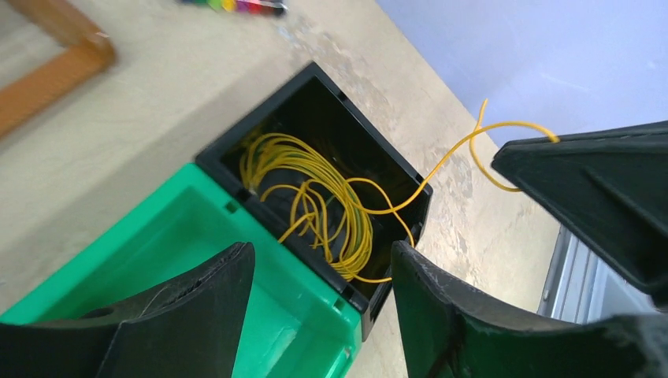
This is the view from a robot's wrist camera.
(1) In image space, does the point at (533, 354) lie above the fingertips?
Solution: no
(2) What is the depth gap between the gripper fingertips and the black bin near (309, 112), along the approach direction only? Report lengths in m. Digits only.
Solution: 0.159
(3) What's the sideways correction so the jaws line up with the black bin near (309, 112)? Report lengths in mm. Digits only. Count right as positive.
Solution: -16
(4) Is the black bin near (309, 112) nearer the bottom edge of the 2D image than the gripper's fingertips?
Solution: no
